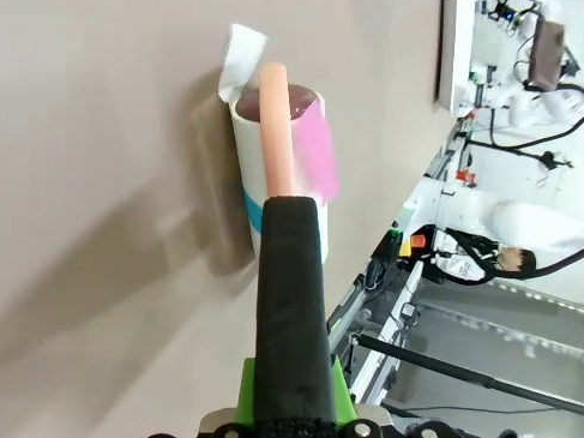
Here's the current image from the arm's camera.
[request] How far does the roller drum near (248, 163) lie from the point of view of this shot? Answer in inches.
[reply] About 8.0 inches
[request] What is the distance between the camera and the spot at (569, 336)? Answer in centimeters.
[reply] About 347.2 centimeters
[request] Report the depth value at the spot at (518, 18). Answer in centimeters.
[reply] About 175.8 centimeters
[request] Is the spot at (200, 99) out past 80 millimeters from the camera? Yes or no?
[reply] Yes
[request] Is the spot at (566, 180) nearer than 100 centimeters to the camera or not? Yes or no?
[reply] No
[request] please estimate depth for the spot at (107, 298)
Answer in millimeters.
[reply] About 169 millimeters
